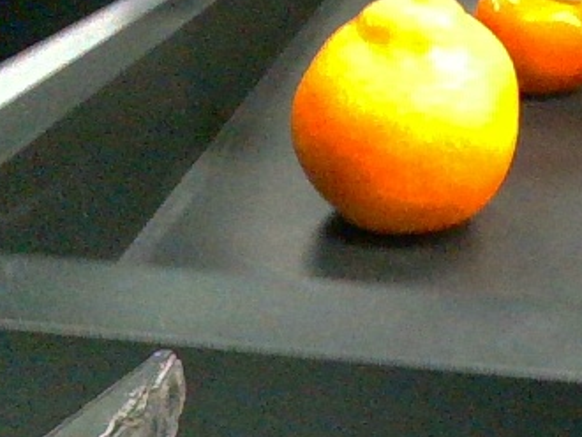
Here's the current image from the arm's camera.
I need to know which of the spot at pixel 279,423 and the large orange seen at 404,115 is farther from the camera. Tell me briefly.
That's the large orange seen at 404,115.
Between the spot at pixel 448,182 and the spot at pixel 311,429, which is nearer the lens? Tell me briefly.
Closer: the spot at pixel 311,429
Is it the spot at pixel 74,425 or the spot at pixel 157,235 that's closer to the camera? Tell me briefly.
Should be the spot at pixel 74,425.
